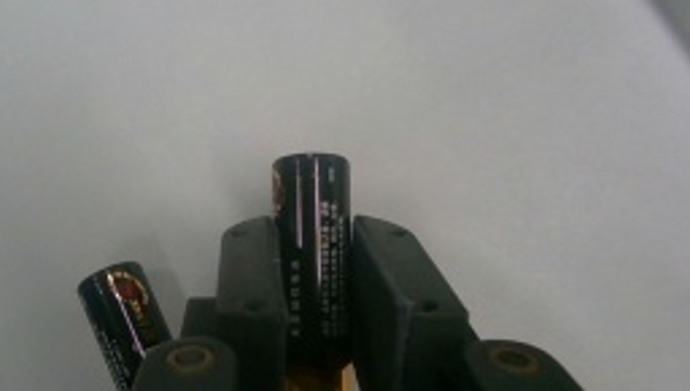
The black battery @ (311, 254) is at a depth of 9.7 cm.
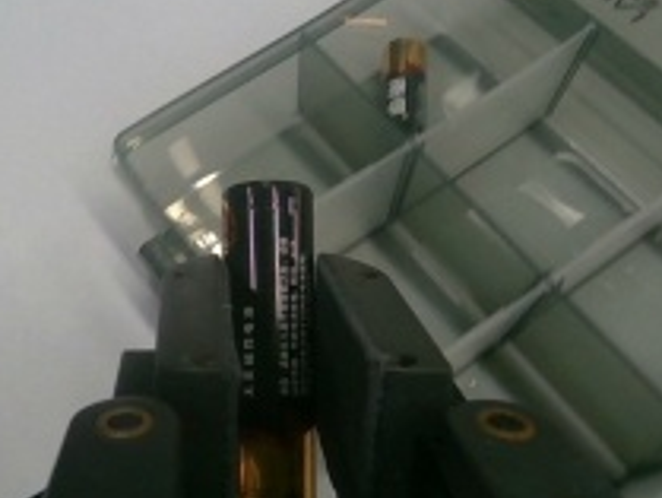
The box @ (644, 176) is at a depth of 23.4 cm.
